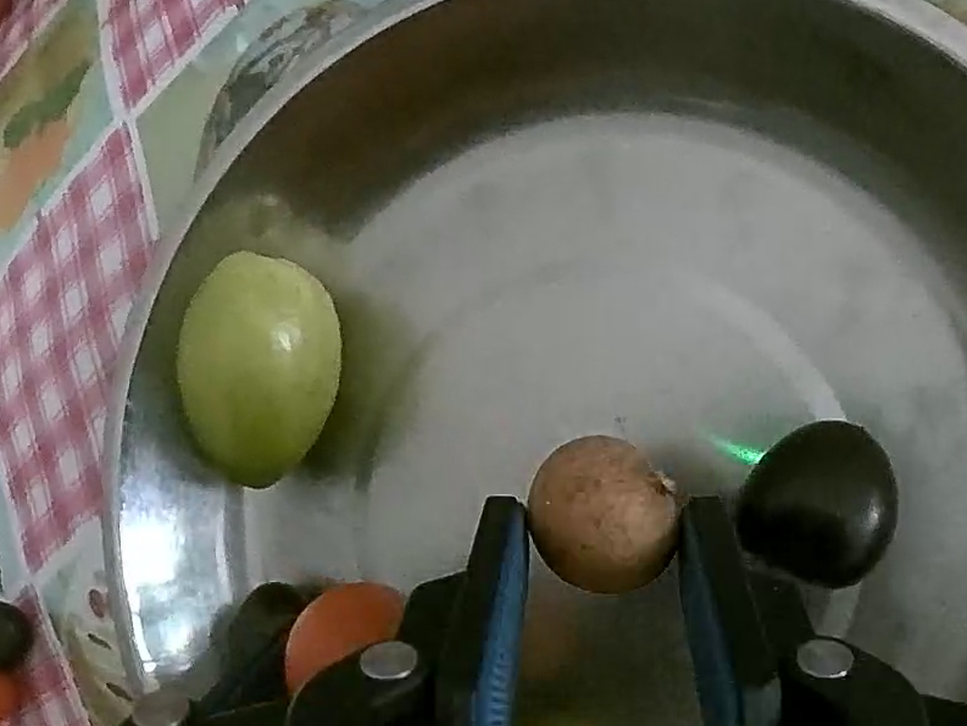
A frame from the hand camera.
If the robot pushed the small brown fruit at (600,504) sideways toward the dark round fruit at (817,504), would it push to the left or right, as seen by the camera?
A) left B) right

B) right

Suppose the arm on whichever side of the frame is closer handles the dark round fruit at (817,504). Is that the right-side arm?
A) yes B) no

A) yes

